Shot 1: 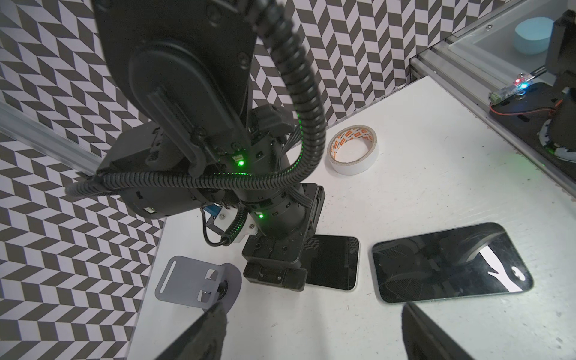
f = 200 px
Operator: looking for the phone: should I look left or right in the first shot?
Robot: right
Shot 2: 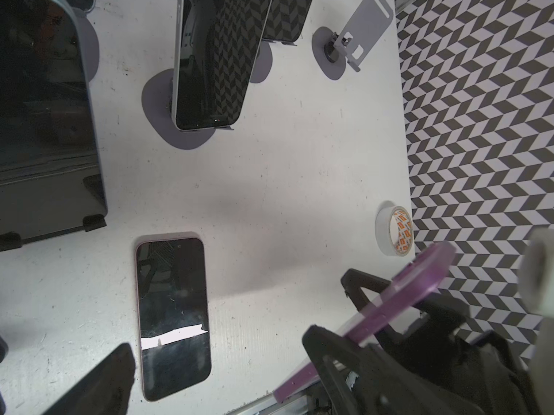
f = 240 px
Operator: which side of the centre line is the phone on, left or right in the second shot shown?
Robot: left
